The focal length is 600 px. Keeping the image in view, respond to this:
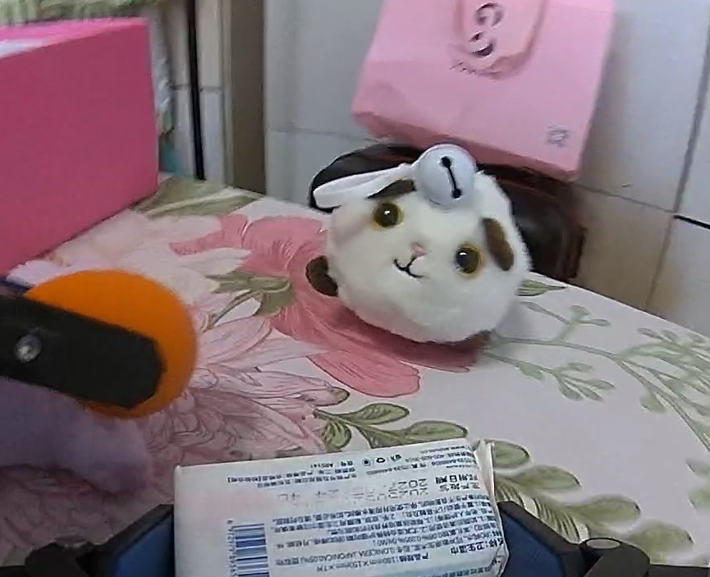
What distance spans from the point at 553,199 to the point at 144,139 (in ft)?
1.85

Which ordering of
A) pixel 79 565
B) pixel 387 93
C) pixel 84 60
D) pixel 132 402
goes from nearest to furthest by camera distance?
1. pixel 79 565
2. pixel 132 402
3. pixel 84 60
4. pixel 387 93

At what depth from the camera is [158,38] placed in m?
1.15

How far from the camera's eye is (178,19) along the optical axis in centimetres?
114.3

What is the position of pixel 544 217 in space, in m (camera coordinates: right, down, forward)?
(0.233, -0.091, 0.731)

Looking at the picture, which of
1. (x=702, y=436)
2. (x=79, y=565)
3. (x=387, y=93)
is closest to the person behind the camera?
(x=79, y=565)

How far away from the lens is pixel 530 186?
78.4 cm

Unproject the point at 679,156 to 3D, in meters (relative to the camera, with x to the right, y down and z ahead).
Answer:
(0.469, -0.207, 0.790)

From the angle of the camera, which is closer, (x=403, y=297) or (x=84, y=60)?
(x=403, y=297)

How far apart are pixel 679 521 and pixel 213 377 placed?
0.558ft

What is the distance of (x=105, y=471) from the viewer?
160 millimetres

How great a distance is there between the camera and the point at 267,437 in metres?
0.19

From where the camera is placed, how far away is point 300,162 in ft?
3.49

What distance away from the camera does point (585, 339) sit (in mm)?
256

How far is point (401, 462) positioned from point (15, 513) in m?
0.12

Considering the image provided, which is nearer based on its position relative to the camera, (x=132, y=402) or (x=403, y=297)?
(x=132, y=402)

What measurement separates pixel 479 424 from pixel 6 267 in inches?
9.31

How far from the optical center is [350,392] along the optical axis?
0.21 metres

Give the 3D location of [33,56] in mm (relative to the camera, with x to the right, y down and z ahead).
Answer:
(-151, -117, 250)

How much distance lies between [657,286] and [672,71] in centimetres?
33.9

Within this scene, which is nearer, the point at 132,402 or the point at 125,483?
the point at 132,402

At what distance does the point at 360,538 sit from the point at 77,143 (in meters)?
0.27

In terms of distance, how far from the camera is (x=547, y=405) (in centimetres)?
21.5
